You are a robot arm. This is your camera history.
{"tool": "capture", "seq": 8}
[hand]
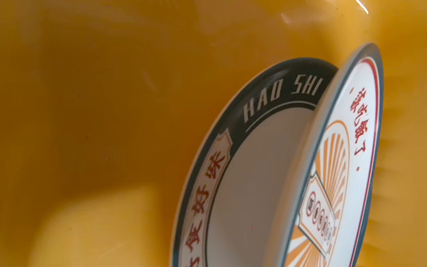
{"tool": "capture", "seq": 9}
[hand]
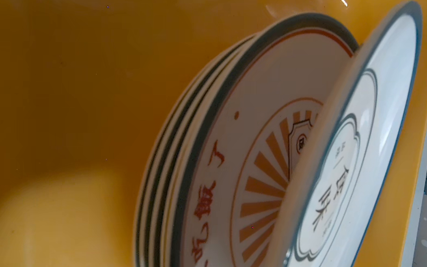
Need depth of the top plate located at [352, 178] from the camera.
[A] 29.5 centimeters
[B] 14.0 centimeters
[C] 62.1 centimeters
[B] 14.0 centimeters

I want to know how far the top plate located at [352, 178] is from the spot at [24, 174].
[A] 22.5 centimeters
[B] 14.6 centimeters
[B] 14.6 centimeters

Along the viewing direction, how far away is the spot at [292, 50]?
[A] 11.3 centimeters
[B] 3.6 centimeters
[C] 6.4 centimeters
[A] 11.3 centimeters

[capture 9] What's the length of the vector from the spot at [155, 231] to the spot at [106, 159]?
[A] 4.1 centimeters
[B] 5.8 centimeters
[A] 4.1 centimeters

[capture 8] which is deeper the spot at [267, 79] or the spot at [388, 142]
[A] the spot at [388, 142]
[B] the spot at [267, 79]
[A] the spot at [388, 142]

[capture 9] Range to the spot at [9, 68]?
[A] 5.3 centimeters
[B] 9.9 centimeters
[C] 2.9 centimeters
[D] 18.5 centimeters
[B] 9.9 centimeters

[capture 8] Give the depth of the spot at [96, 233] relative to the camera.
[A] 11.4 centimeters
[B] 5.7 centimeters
[A] 11.4 centimeters

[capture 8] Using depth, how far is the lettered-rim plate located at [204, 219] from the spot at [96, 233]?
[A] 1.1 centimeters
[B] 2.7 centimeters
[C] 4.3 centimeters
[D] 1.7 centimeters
[C] 4.3 centimeters

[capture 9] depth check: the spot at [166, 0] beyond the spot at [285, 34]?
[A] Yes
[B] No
[A] Yes

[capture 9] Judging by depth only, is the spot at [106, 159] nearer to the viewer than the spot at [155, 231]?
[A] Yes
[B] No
[B] No

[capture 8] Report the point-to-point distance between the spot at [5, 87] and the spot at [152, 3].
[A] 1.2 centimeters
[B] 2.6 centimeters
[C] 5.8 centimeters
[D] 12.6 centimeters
[C] 5.8 centimeters

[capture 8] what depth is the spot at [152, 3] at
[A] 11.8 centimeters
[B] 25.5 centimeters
[A] 11.8 centimeters

